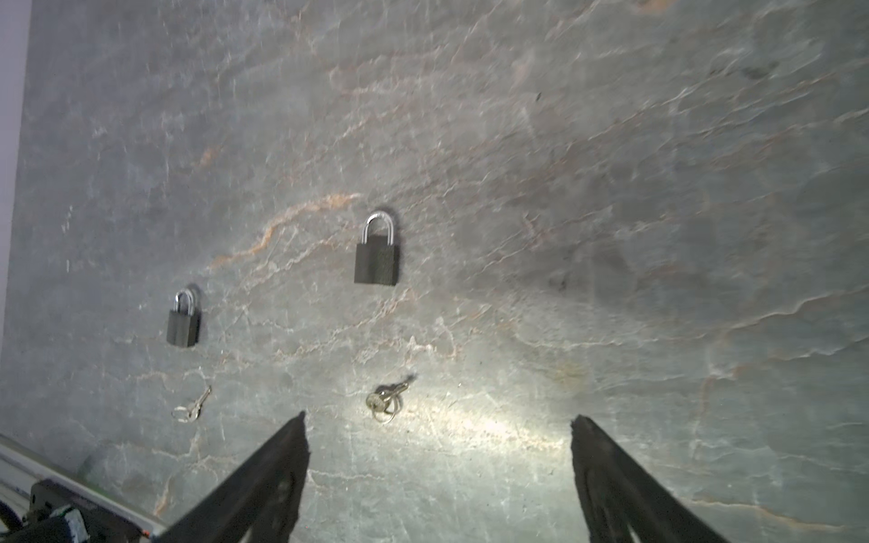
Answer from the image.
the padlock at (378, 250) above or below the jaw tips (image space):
above
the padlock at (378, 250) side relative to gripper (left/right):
left
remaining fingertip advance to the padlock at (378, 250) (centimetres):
13.8
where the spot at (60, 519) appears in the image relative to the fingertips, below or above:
below
